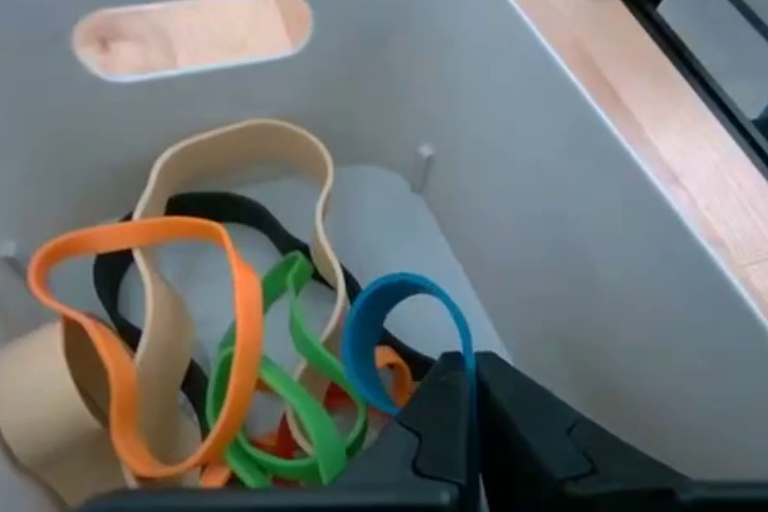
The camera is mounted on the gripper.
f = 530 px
[request] Distance from the end of the fingers to the pale translucent plastic bin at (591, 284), please. Roughly is fine.
[reply] It measures 2 in.
